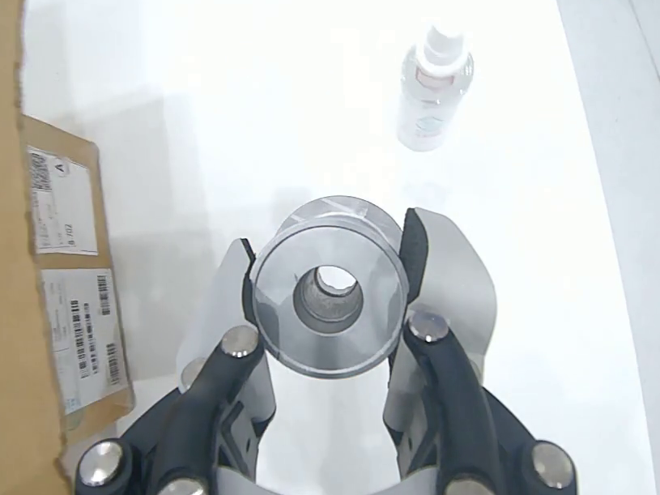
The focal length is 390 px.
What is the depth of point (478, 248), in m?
0.290
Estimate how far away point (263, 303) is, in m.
0.106
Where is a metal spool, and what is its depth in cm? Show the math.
Location: (325, 303)
Endpoints: (253, 293), (407, 281)
Size in the image = √((407 − 253)² + (293 − 281)²) = 154 px
Physical size ≈ 4.1 cm
Distance = focal length × physical size / size in the image = 390 × 4.1 / 154 = 10.4 cm
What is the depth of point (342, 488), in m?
0.290
